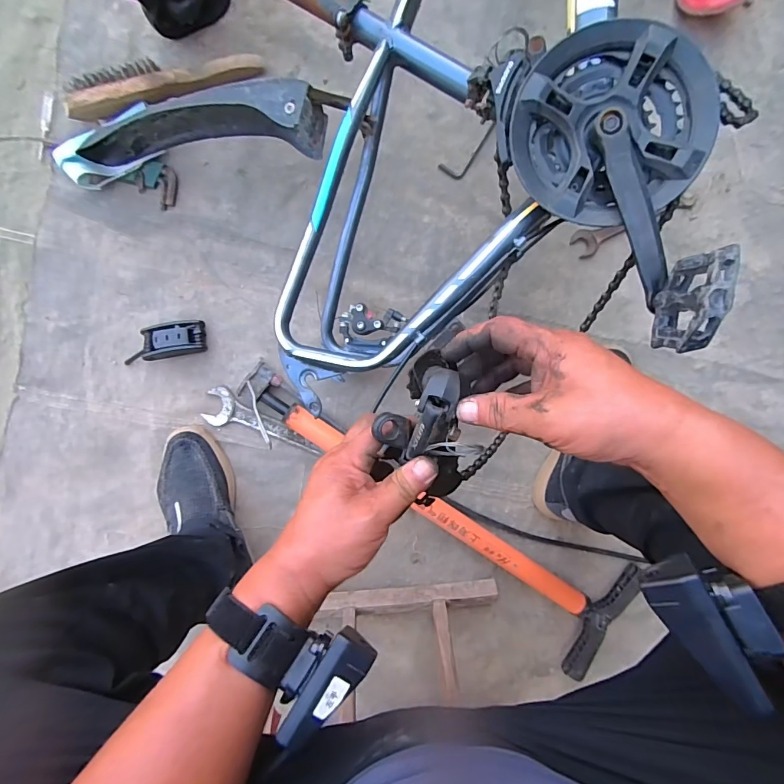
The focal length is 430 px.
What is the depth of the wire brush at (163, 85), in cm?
55.7
